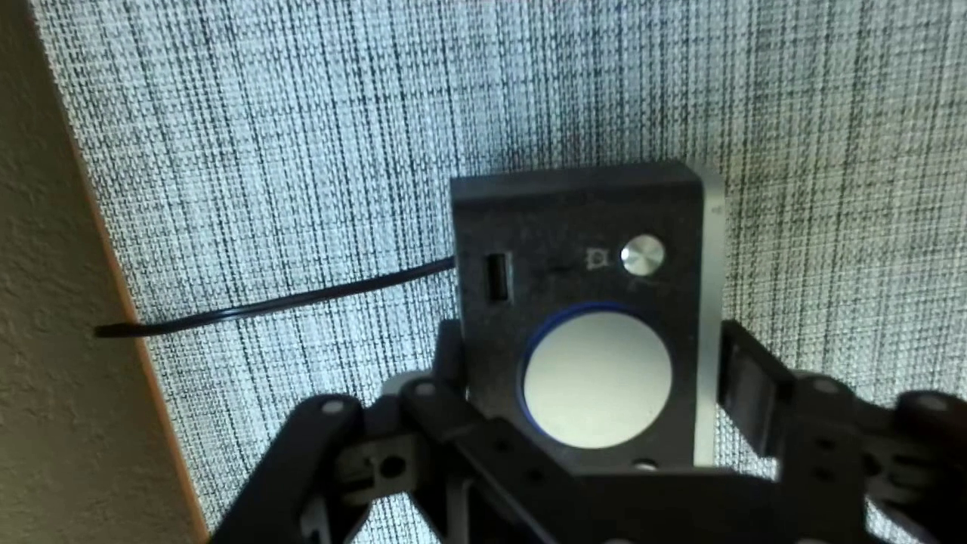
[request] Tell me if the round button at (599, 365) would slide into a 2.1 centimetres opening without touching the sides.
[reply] no
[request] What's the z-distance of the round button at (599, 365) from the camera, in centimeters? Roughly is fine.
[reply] 14 centimetres
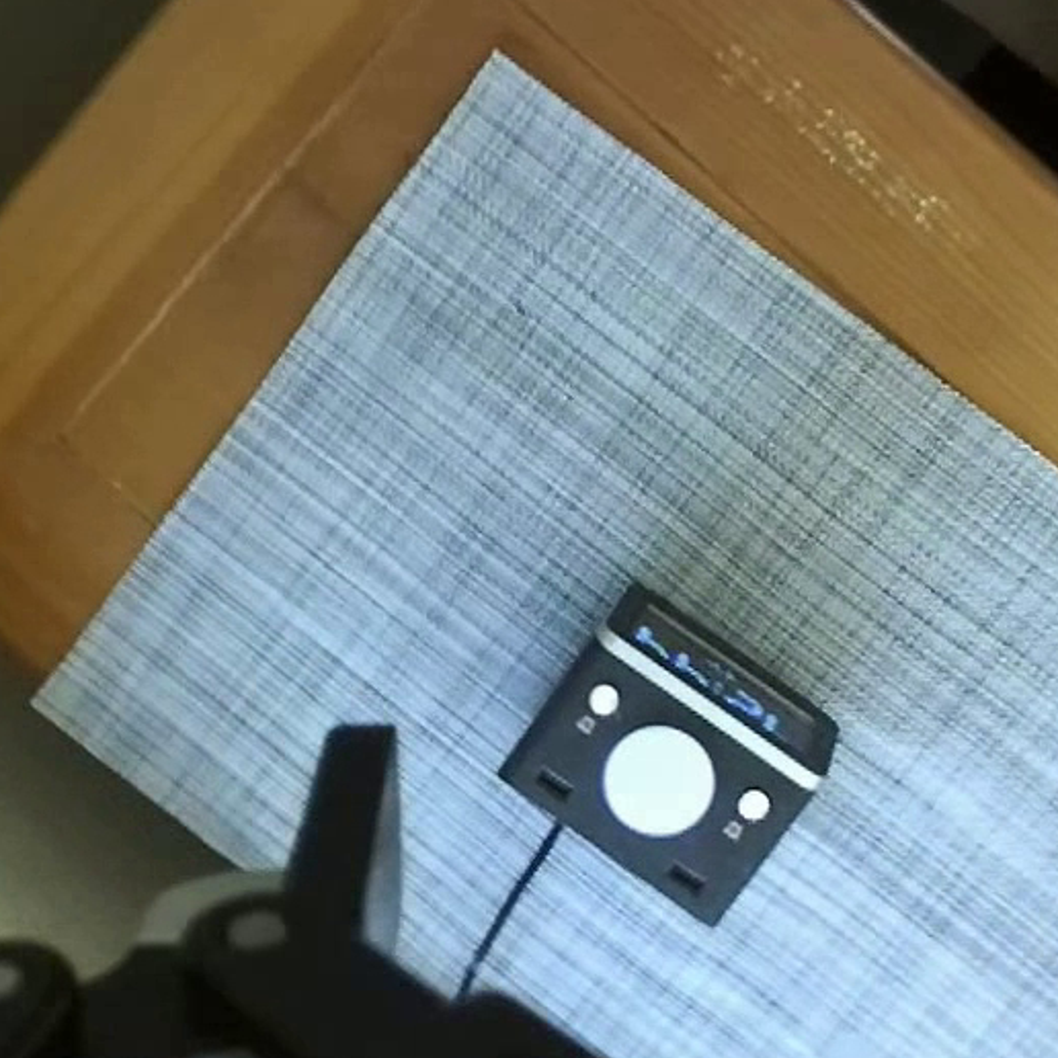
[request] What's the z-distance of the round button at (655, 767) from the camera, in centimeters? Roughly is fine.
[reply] 53 centimetres
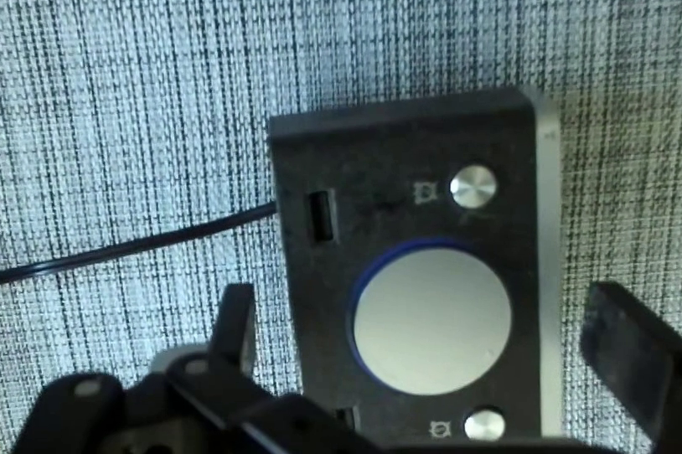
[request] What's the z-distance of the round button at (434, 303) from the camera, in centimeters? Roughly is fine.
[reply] 14 centimetres
